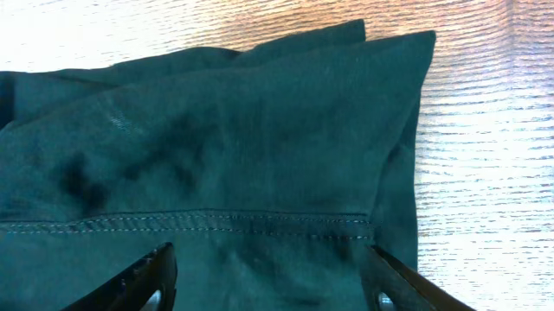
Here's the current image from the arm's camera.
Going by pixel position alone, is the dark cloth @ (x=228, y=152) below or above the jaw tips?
Above

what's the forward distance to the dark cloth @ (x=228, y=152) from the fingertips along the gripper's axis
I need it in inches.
~1.8 inches

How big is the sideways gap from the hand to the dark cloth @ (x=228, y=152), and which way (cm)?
Left 2.1 centimeters

